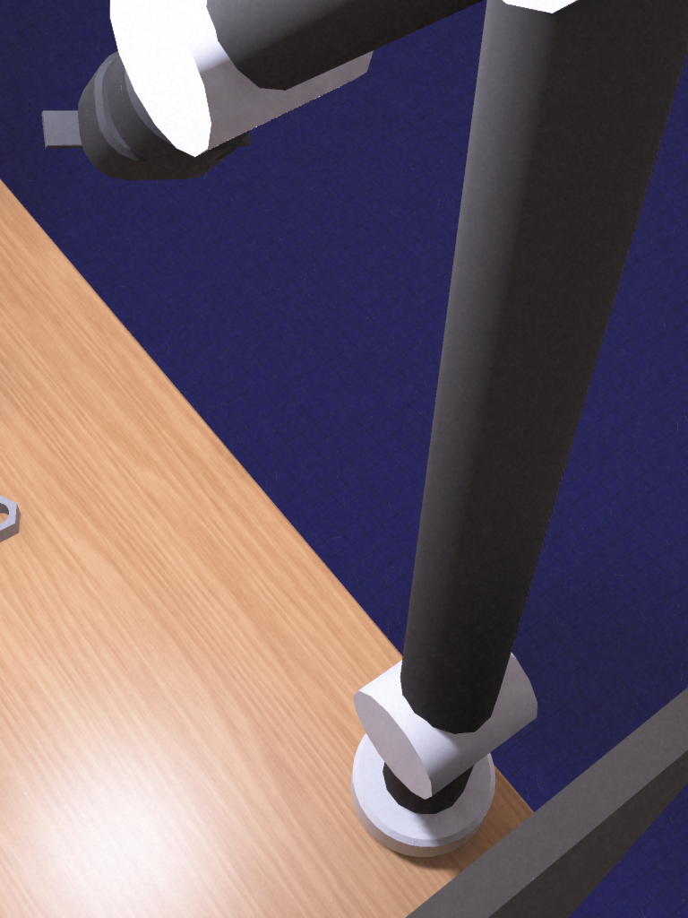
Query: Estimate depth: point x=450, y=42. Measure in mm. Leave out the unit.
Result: 2764
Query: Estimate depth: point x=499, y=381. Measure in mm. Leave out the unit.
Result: 464
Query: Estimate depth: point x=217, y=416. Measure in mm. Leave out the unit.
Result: 2210
